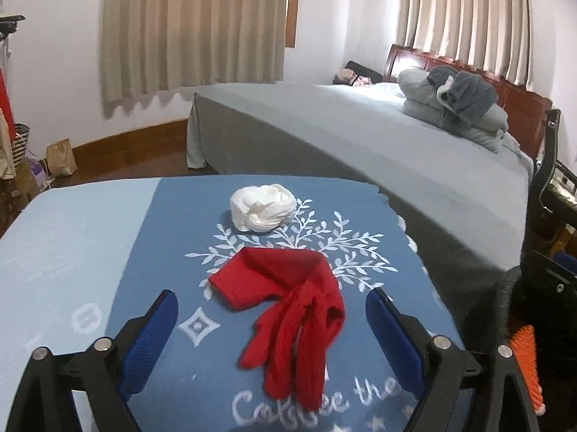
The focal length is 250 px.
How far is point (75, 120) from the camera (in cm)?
133.6
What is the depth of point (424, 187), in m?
0.506
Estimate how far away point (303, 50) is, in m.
2.095
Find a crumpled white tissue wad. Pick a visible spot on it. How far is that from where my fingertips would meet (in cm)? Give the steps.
Where the fingertips would meet: at (270, 286), depth ≈ 13.1 cm
Crumpled white tissue wad: at (263, 207), depth ≈ 25.9 cm
Ahead = object depth - fingertip depth = 25.9 - 13.1 = 12.8 cm
Right of the fingertips ≈ -0.7 cm
Down from the fingertips ≈ -4.9 cm
Straight-line distance = √(ahead² + right² + down²) = √(12.8² + (-0.7)² + (-4.9)²) = 13.7 cm
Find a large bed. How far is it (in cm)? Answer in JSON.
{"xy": [395, 154], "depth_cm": 63.3}
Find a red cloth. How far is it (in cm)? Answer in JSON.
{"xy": [292, 310], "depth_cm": 15.8}
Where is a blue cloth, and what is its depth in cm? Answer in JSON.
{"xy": [173, 351], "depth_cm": 16.0}
